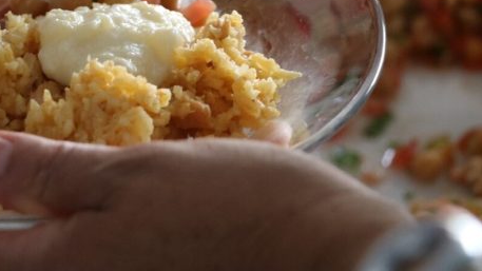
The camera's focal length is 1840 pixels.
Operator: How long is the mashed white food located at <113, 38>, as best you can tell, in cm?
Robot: 4.2 centimetres
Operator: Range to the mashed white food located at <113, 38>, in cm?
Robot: 50.9 centimetres
